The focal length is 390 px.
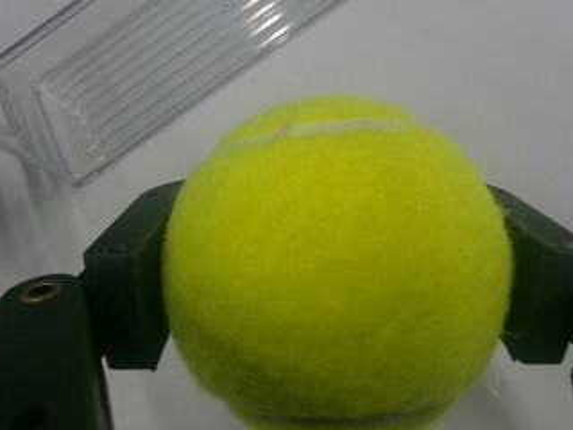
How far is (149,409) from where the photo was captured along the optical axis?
159 mm

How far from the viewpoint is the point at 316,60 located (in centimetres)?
19.7

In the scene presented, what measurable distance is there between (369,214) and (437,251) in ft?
0.043

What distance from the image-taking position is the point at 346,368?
2.40 inches

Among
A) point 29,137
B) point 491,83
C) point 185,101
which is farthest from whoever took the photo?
point 29,137

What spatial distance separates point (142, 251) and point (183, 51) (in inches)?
7.18

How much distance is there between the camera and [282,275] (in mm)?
60

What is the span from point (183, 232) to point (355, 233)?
1.21 inches

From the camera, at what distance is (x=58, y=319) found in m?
0.064

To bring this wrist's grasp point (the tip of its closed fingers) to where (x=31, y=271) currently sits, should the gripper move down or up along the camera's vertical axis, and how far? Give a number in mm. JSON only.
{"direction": "down", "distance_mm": 23}

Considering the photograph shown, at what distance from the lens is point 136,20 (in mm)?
243

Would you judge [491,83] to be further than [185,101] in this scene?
No

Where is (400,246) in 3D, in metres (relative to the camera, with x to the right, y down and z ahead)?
(0.018, 0.005, 0.061)

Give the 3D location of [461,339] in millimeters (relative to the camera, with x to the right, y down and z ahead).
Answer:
(29, 21, 64)

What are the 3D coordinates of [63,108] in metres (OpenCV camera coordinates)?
(-0.134, -0.064, 0.234)

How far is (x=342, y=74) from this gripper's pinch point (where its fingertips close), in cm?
10.9

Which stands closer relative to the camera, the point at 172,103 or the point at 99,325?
the point at 99,325

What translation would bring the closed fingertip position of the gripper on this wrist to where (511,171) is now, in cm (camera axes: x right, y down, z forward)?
(7.8, -2.4, 3.9)

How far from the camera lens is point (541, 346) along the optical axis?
76 millimetres

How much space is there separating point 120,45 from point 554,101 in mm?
234

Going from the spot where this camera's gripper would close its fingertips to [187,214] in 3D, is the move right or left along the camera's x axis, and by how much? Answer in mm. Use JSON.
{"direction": "left", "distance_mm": 29}

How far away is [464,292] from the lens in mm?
64

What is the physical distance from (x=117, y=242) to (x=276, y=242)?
0.111 ft

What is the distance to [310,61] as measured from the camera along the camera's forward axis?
19.7cm

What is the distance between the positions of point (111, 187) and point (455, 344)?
0.189m

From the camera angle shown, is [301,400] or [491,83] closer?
[301,400]

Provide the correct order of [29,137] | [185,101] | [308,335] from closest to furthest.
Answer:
[308,335] → [185,101] → [29,137]
